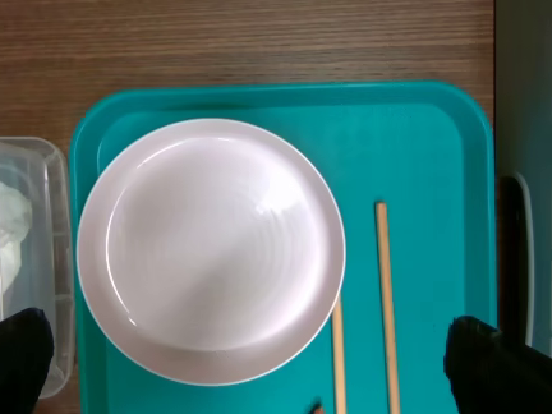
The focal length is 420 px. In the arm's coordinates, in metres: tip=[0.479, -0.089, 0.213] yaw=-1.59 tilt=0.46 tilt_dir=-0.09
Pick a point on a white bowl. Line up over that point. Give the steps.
White bowl: pixel (211, 248)
Going straight down, the gripper lands at: (238, 230)
Error right in the image ≈ -0.020 m
Error up in the image ≈ -0.013 m
Image right, in the arm's axes = (cos(yaw), sin(yaw)) = (cos(-1.59), sin(-1.59)) = (-0.019, -1.000)
Image up, in the arm's axes = (-sin(yaw), cos(yaw)) = (1.000, -0.019)
Move = error right × image right + error up × image up = -0.020 × (-0.019, -1.000) + (-0.013) × (1.000, -0.019) = (-0.013, 0.020) m
New position = tip + move = (0.479, -0.089) + (-0.013, 0.020) = (0.466, -0.069) m
Distance to move = √((-0.013)² + 0.020²) = 0.024 m
Already lined up (within 0.02 m)? 0.024 ≥ 0.02, so no
